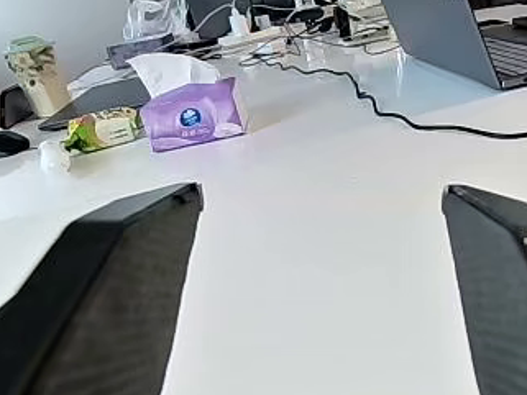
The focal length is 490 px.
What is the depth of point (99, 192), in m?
0.557
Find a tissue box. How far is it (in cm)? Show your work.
Pixel: (192, 115)
Opposite edges: (144, 126), (240, 103)
Span in pixels = √((240 - 144)² + (126 - 103)²) = 99 px
Physical span ≈ 12.7 cm
Depth = focal length · physical span / span in pixels = 490 · 12.7 / 99 = 62.9 cm
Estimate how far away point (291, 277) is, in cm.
33.9
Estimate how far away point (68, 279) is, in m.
0.063
